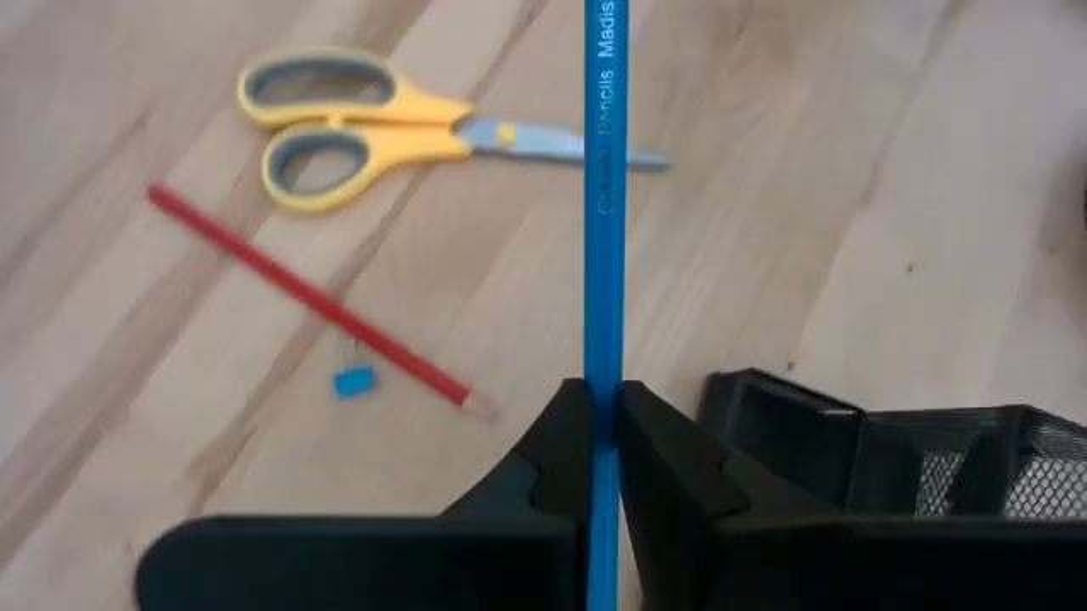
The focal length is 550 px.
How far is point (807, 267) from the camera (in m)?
0.264
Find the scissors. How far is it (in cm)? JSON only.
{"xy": [401, 128], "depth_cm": 24.4}
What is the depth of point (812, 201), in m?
0.272
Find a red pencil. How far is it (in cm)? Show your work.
Pixel: (167, 201)
Edge pixels: (148, 188), (491, 415)
Span in pixels = √((491 − 148)² + (415 − 188)²) = 411 px
True span ≈ 17.3 cm
Depth = focal length × true span / span in pixels = 550 × 17.3 / 411 = 23.2 cm
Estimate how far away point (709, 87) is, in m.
0.277
